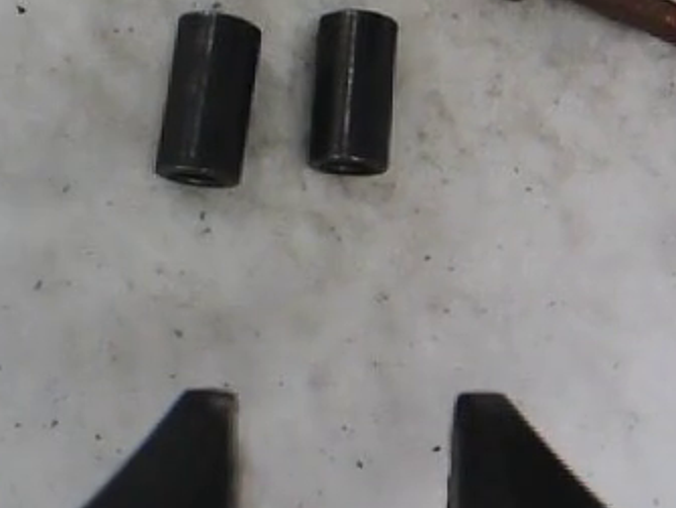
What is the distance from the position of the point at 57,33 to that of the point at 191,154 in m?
0.04

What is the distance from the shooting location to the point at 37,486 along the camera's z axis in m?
0.20

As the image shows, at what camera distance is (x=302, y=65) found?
0.22 metres

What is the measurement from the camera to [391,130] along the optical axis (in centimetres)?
21.6

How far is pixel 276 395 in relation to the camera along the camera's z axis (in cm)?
21.5

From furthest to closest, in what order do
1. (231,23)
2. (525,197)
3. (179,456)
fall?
(525,197) > (231,23) > (179,456)

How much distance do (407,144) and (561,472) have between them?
143 mm

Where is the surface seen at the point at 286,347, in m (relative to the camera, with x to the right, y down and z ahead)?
(-0.011, 0.020, 0.217)

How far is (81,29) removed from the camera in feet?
0.68

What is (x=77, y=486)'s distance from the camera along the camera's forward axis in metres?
0.20

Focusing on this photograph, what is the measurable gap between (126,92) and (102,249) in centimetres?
3.4

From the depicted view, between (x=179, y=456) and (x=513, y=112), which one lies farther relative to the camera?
(x=513, y=112)

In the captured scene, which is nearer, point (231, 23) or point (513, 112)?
point (231, 23)

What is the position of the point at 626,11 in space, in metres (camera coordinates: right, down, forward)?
(0.071, -0.060, 0.245)

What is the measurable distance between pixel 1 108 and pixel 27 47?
1.4 centimetres

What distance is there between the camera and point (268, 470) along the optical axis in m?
0.21

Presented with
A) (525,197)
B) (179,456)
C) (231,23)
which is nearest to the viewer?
(179,456)

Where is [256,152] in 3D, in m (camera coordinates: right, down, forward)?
(-0.018, -0.022, 0.218)

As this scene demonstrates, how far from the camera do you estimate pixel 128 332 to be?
20.5 centimetres

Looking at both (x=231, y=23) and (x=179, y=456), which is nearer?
(x=179, y=456)

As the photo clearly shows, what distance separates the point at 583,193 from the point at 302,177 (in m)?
0.07

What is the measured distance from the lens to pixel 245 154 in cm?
21.7

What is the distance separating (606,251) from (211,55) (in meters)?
0.11
